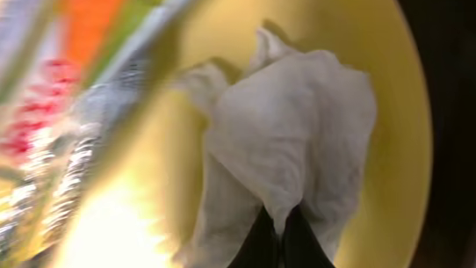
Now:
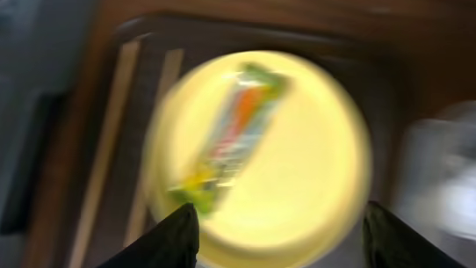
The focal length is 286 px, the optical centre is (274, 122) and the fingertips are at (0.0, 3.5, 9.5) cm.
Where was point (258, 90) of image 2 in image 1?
out of view
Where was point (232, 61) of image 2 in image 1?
out of view
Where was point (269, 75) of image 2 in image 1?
out of view
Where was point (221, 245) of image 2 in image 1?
out of view
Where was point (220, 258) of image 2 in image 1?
out of view
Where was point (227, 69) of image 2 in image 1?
out of view
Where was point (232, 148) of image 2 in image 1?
[56, 129]
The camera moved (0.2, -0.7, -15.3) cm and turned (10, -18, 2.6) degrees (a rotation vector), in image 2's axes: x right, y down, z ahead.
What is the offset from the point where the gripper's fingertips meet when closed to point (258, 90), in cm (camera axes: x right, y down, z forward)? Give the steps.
Same point in image 1: out of view, so can't triangulate
Estimated depth ≈ 25.2 cm
Right of the camera = (x − centre x) × depth ÷ focal length = (258 − 274) × 25.2 ÷ 286 = -1.4 cm
Down from the camera = (y − centre y) × depth ÷ focal length = (90 − 122) × 25.2 ÷ 286 = -2.8 cm
Offset = (right, down, depth) − fingertips = (-1.4, -2.8, 25.2) − (0.0, 3.5, 9.5) = (-1.4, -6.3, 15.7) cm
Between the fingers? no
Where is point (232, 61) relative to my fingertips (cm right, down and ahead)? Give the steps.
Same point in image 1: out of view, so can't triangulate
Estimated depth ≈ 25.2 cm
Right of the camera = (x − centre x) × depth ÷ focal length = (232 − 274) × 25.2 ÷ 286 = -3.7 cm
Down from the camera = (y − centre y) × depth ÷ focal length = (61 − 122) × 25.2 ÷ 286 = -5.4 cm
Offset = (right, down, depth) − fingertips = (-3.7, -5.4, 25.2) − (0.0, 3.5, 9.5) = (-3.7, -8.9, 15.7) cm
Between the fingers? no
